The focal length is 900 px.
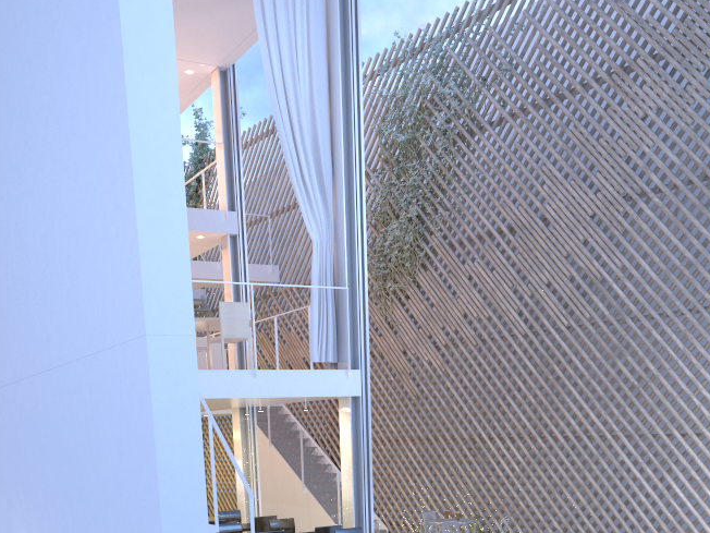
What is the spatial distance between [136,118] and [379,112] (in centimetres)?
561

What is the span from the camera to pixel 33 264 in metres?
5.10

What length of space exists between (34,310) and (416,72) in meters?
4.37

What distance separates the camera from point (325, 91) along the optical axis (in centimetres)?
637

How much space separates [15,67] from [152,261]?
2.09 m

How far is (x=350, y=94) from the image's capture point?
6351 millimetres

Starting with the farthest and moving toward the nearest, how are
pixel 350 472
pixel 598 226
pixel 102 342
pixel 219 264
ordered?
pixel 219 264 → pixel 598 226 → pixel 350 472 → pixel 102 342

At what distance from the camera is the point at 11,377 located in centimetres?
588

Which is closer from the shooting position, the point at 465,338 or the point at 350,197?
the point at 350,197

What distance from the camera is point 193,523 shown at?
134 inches

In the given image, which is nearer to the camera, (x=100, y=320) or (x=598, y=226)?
(x=100, y=320)

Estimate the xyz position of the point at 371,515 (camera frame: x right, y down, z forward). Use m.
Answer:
(0.12, 1.56, 5.95)

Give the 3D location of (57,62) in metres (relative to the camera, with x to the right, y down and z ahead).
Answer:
(-1.26, -0.79, 4.43)

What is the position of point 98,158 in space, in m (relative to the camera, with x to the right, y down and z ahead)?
(-1.00, -0.38, 3.93)

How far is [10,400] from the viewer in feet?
19.6

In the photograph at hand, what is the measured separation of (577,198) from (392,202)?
2.09 meters

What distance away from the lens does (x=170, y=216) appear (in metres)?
3.59

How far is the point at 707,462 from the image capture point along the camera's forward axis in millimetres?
5899

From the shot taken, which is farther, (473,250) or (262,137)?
(262,137)

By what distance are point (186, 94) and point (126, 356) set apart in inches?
202

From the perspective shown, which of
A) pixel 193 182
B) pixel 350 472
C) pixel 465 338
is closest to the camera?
pixel 350 472

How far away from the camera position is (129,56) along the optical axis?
3.62 m

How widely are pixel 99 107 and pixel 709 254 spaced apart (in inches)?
153
